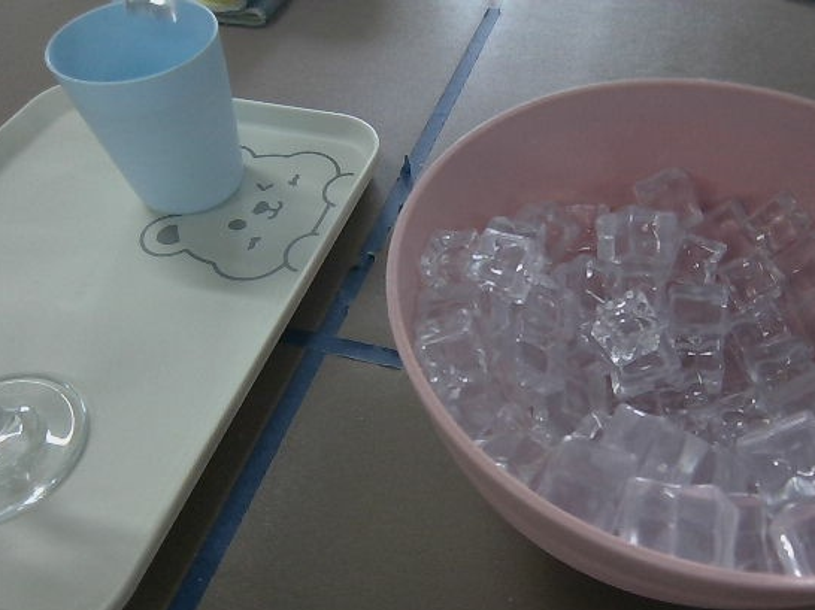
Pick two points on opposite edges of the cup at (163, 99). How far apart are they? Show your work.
Real span ~ 7.1 cm
Edges: (100, 143), (223, 58)
Span in the image = sqrt((223 - 100)**2 + (143 - 58)**2) = 150 px
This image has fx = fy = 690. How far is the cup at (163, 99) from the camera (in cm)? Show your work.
Depth = focal length * real span / span in the image = 690 * 7.1 / 150 = 32.7 cm
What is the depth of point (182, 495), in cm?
25.9
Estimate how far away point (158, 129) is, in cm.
32.1
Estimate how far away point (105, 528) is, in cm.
26.1
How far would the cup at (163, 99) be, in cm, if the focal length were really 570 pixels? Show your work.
Depth = focal length * real span / span in the image = 570 * 7.1 / 150 = 27.0 cm
